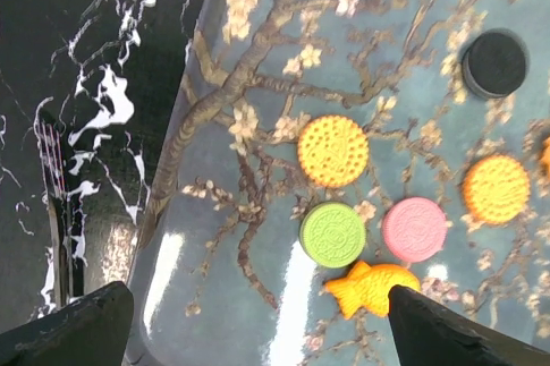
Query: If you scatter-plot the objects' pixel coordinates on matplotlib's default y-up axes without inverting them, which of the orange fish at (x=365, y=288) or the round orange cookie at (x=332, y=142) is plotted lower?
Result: the round orange cookie
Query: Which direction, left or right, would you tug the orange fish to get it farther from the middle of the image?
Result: right
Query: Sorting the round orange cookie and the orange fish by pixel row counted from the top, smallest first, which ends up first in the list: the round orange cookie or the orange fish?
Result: the round orange cookie
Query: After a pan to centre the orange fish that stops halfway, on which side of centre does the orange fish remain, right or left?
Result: right
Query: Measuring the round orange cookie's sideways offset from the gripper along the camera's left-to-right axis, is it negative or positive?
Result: positive
